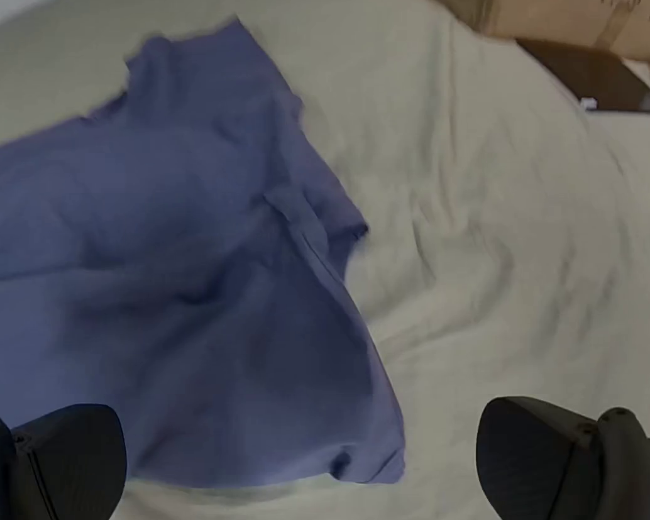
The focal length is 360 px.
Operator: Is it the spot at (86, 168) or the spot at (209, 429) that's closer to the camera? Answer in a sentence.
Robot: Weighing the spot at (86, 168) against the spot at (209, 429) for camera distance, the nearer is the spot at (209, 429).
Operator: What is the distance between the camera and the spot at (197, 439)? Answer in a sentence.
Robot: The range from the camera to the spot at (197, 439) is 180 millimetres.
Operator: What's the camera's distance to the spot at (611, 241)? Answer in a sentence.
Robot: From the viewpoint of this photo, the spot at (611, 241) is 257 millimetres away.
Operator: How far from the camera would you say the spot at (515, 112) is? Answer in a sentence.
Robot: From where the picture was taken, the spot at (515, 112) is about 325 millimetres away.
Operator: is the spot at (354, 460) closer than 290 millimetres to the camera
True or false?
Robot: true
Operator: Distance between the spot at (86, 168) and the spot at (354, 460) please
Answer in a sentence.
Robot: As the crow flies, the spot at (86, 168) to the spot at (354, 460) is 317 millimetres.
